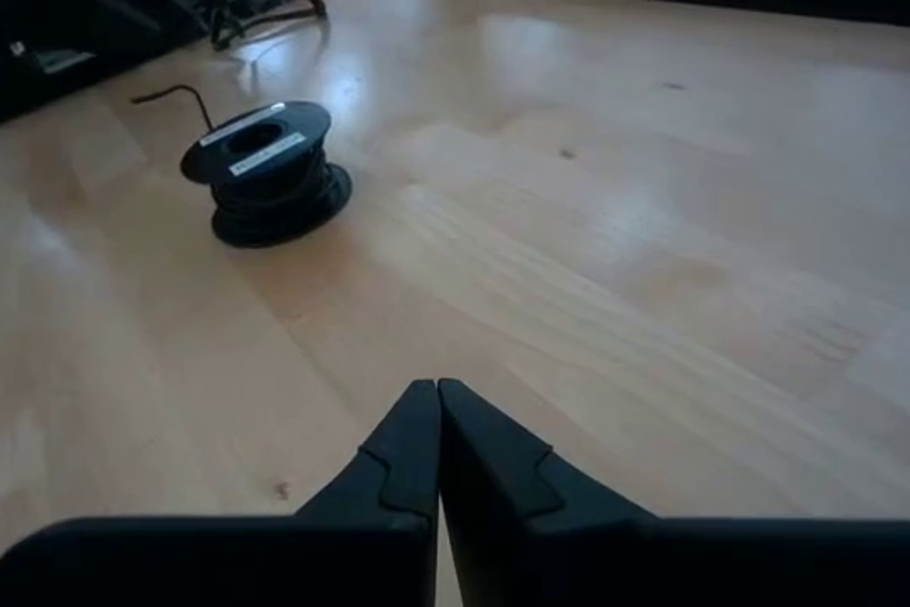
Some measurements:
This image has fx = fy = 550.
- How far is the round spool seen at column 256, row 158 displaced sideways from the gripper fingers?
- 2.5 in left
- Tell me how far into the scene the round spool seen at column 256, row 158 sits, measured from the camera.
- About 9.1 in
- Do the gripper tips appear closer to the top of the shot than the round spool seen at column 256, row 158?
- No
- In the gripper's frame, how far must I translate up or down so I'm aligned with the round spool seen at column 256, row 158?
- 1.3 in up
